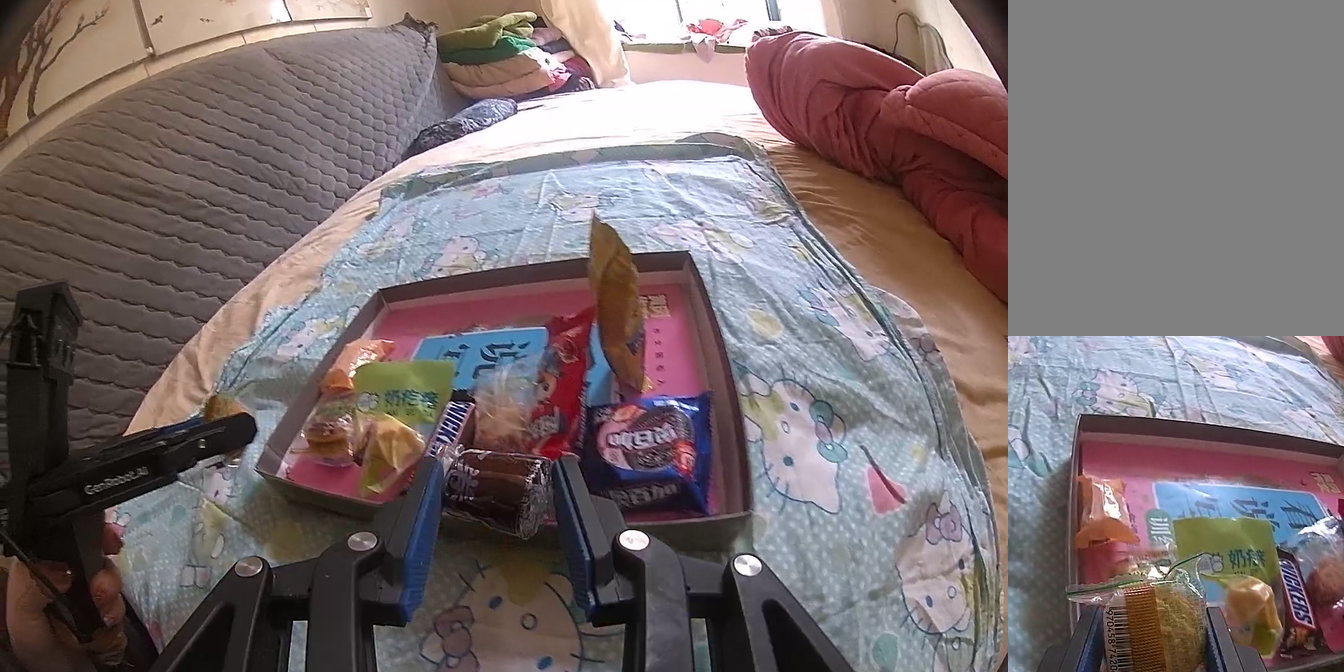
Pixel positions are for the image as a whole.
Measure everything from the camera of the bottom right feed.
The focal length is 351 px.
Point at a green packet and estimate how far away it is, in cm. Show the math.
Pixel: (1231, 552)
Opposite edges: (1224, 517), (1226, 577)
Apparent span = sqrt((1226 - 1224)**2 + (577 - 517)**2) = 60 px
Actual span ~ 3.8 cm
Distance = focal length * actual span / apparent span = 351 * 3.8 / 60 = 22.2 cm
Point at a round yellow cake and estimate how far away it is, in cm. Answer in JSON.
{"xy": [1158, 637], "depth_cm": 10.1}
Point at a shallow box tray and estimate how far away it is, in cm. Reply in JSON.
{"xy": [1208, 433], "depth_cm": 32.1}
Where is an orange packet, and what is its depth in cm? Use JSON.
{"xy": [1101, 512], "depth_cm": 22.2}
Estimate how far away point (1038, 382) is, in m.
0.361
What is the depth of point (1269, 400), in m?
0.460
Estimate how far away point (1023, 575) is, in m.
0.211
